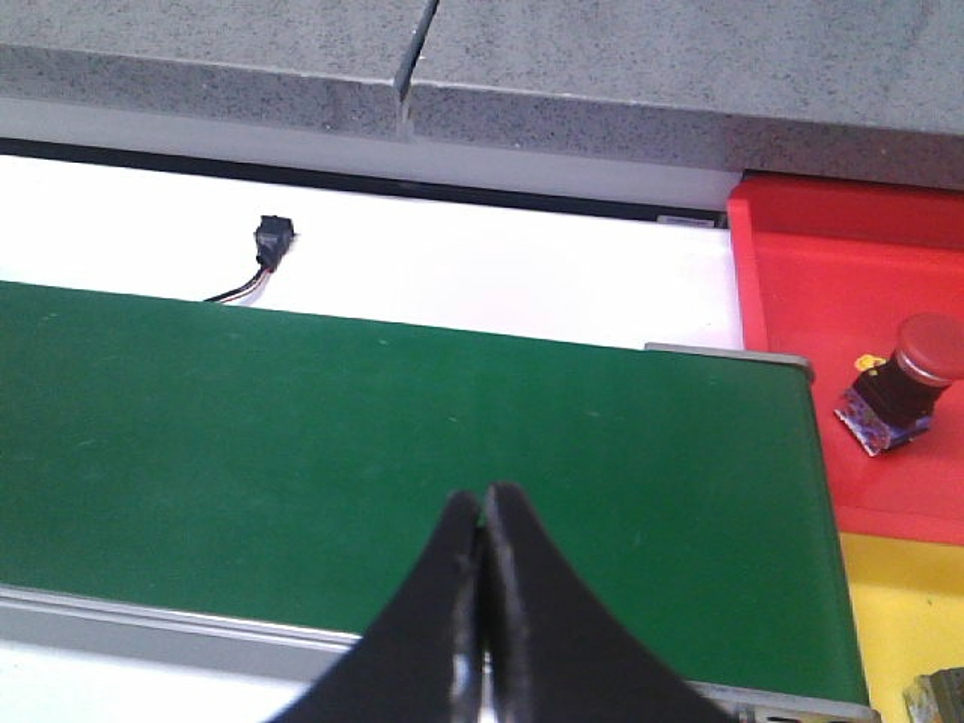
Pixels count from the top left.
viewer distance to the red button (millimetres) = 352
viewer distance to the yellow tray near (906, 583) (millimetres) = 349
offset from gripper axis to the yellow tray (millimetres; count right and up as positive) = 195, -156
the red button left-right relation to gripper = right
